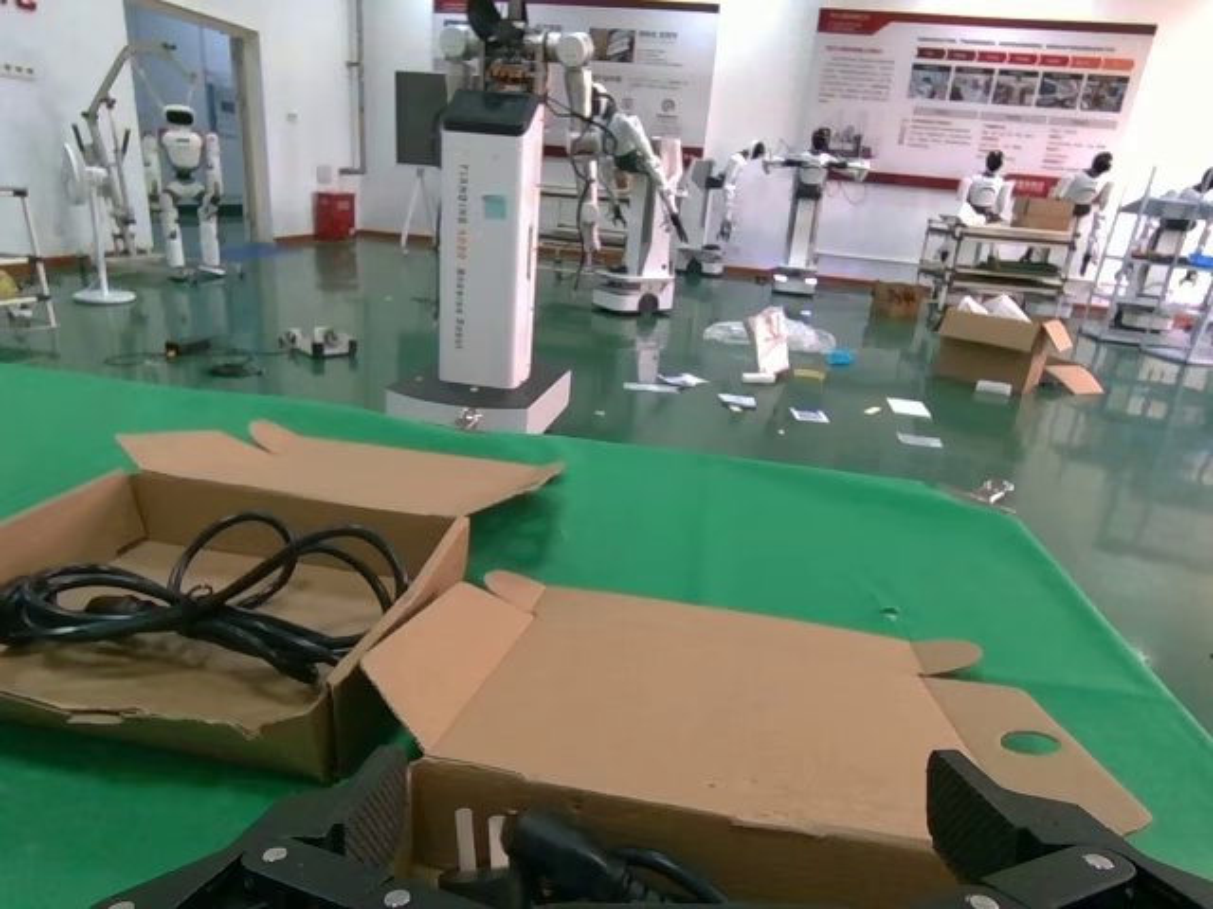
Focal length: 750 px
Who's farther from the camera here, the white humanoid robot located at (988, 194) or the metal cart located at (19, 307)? Of the white humanoid robot located at (988, 194) and the metal cart located at (19, 307), the one sitting further away is the white humanoid robot.
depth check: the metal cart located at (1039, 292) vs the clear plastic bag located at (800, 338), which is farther Of the pair the metal cart located at (1039, 292) and the clear plastic bag located at (800, 338), the one farther out is the metal cart.
